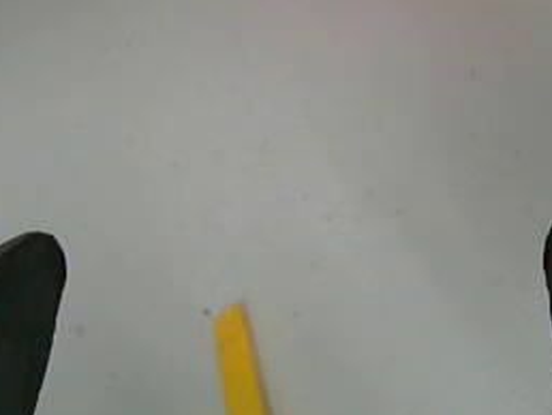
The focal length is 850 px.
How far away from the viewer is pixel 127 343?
0.36 meters

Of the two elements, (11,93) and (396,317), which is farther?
(11,93)

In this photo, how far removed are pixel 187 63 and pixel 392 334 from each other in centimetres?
15.5

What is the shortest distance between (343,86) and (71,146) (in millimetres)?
130

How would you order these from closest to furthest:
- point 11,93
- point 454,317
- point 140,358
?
point 454,317 → point 140,358 → point 11,93

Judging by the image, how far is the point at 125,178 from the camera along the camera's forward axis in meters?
0.38

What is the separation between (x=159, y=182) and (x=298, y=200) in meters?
0.07

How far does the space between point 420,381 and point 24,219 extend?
19.2cm

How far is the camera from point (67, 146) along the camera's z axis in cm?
39.6

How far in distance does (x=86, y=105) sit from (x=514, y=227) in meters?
0.20

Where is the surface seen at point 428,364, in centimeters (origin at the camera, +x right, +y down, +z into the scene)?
(5.8, 5.9, 32.2)

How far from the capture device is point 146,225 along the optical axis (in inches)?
14.70

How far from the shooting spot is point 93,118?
39.6 centimetres

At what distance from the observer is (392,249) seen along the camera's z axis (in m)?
0.34

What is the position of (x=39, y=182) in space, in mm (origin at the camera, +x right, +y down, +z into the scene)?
(-108, -12, 396)

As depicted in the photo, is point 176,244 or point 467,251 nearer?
point 467,251

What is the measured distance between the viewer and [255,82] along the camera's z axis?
375 millimetres

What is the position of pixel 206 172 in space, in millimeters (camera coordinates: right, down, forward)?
(-30, -16, 371)

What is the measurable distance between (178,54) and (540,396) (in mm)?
215

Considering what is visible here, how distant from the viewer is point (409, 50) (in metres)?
0.36

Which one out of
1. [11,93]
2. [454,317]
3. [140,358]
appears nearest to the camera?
[454,317]

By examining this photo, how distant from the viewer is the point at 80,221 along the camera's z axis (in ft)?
1.26

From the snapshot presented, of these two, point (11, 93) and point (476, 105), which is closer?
point (476, 105)
